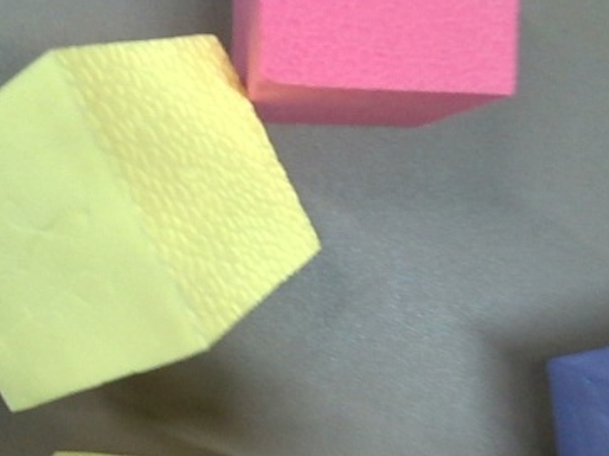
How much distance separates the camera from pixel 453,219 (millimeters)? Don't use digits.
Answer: Two hundred sixteen millimetres.
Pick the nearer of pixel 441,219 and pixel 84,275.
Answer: Pixel 84,275.
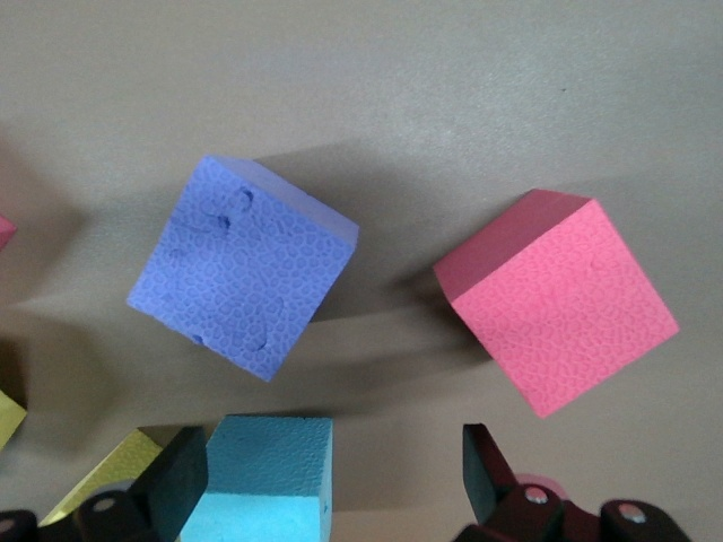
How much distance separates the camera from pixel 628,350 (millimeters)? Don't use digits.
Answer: One hundred fifty-five millimetres.
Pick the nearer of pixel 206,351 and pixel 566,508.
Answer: Pixel 566,508.
